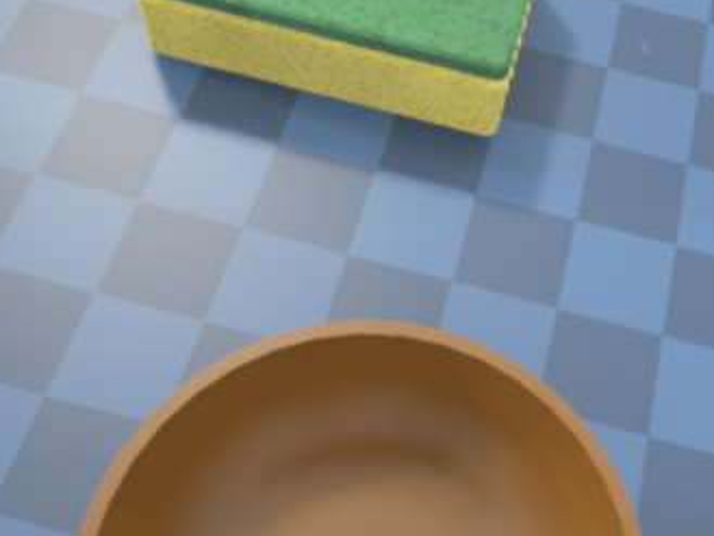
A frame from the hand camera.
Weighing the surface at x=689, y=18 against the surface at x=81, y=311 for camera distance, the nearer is the surface at x=81, y=311.
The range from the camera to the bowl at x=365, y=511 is 7.9 in.
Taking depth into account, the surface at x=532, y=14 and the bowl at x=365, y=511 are 5.9 in apart.
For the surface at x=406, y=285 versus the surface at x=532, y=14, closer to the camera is the surface at x=406, y=285.
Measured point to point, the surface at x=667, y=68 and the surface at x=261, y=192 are 4.6 in apart.
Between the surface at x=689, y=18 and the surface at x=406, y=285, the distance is 4.8 in.
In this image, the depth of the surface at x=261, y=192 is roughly 9.6 in.
